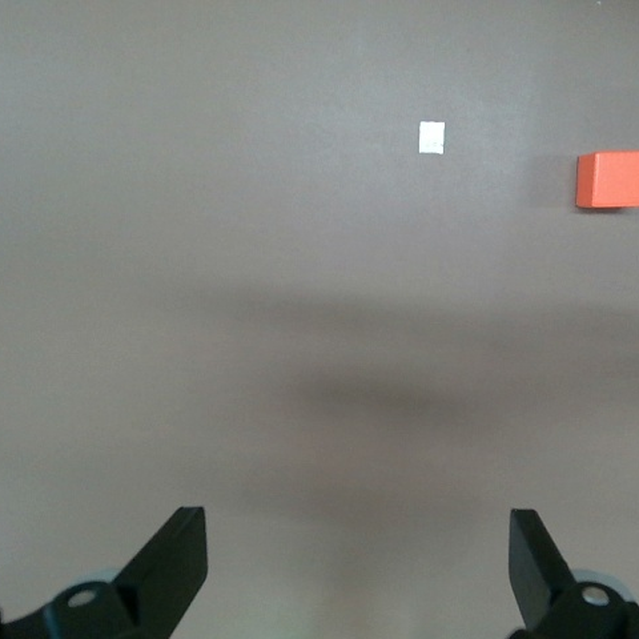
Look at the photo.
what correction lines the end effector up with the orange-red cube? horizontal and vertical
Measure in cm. 20.9 cm right, then 17.0 cm up
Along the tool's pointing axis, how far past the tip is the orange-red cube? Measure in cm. 31.9 cm
